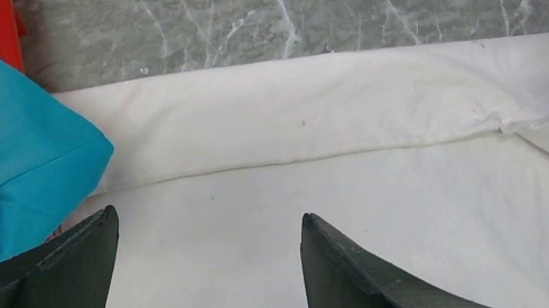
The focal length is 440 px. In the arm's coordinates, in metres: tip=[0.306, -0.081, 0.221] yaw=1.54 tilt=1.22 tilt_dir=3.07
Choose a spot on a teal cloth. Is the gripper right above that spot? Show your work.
Teal cloth: pixel (17, 156)
Spot straight below the gripper: (187, 278)
Gap right in the image ≈ -0.106 m
Gap up in the image ≈ 0.059 m
Image right, in the arm's axes = (cos(yaw), sin(yaw)) = (cos(1.54), sin(1.54)) = (0.031, 1.000)
Image up, in the arm's axes = (-sin(yaw), cos(yaw)) = (-1.000, 0.031)
Move = gap right × image right + gap up × image up = -0.106 × (0.031, 1.000) + 0.059 × (-1.000, 0.031) = (-0.062, -0.104) m
Target = tip + move = (0.306, -0.081) + (-0.062, -0.104) = (0.244, -0.185) m
Length of the move = √((-0.062)² + (-0.104)²) = 0.121 m
Lined up (within 0.02 m)? 0.121 ≥ 0.02, so no
